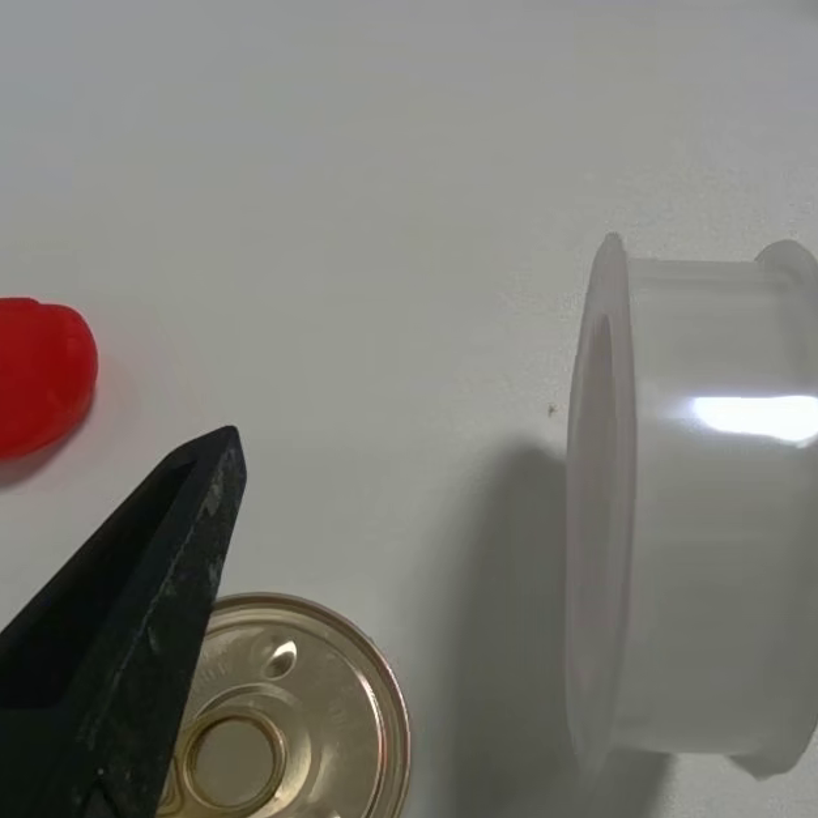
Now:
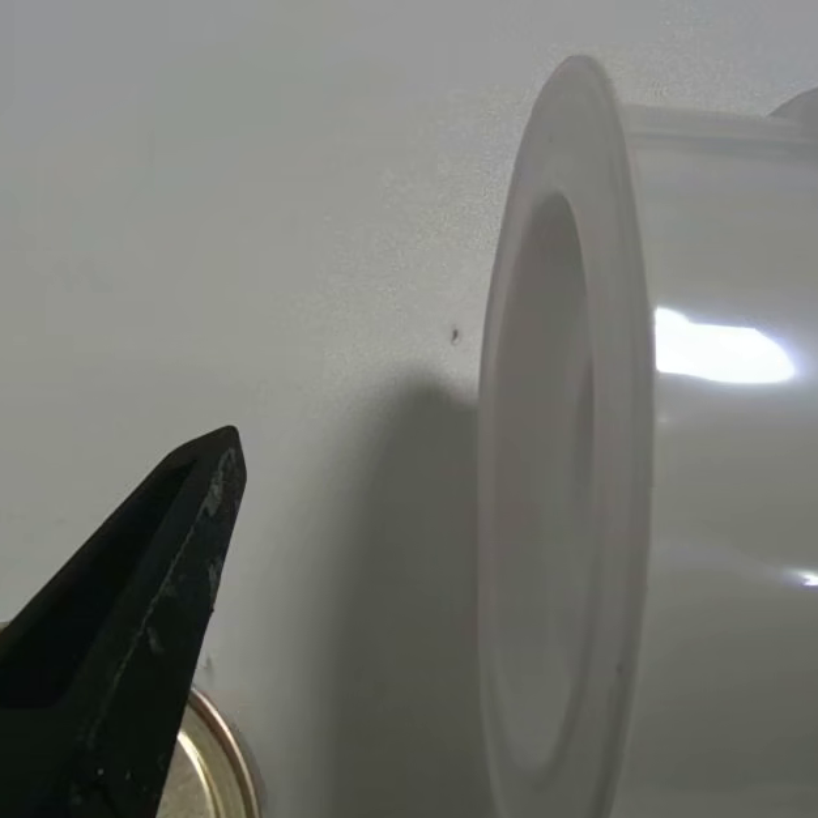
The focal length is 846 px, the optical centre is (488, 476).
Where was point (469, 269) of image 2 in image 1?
[564, 362]
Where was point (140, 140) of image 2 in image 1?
[327, 275]
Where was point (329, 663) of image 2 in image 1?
[457, 646]
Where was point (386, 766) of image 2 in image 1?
[497, 722]
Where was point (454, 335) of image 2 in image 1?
[550, 410]
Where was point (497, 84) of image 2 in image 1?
[586, 223]
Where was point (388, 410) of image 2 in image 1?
[502, 465]
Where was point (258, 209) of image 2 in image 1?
[409, 322]
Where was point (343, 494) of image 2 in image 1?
[468, 525]
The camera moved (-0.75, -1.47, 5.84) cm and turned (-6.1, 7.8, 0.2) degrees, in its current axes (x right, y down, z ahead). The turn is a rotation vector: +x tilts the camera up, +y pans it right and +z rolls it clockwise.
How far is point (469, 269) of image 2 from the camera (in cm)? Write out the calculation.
Same point in image 1: (564, 362)
Lens distortion: small
Without the rotation = (564, 362) rotated by (6.1, -7.8, -0.2) degrees = (448, 269)
Shift in x = 448 - 469 = -21 px
Pixels from centre = 448 - 488 = -40 px
Depth = (focal length * move right - pixels from centre * move ahead) / shift = (846 * (-0.75) - (-40) * 5.84) / (-21) = (-634.5 - (-233.6)) / (-21) = -400.9 / (-21) = 19.1 cm
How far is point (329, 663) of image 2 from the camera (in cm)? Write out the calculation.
Same point in image 1: (457, 646)
Lens distortion: small
Without the rotation = (457, 646) rotated by (6.1, -7.8, -0.2) degrees = (342, 556)
Shift in y = 556 - 663 = -107 px
Pixels from centre = 556 - 476 = 80 px
Depth = (focal length * move down - pixels from centre * move ahead) / shift = (846 * (-1.47) - 80 * 5.84) / (-107) = (-1243.62 - 467.2) / (-107) = -1710.82 / (-107) = 16.0 cm
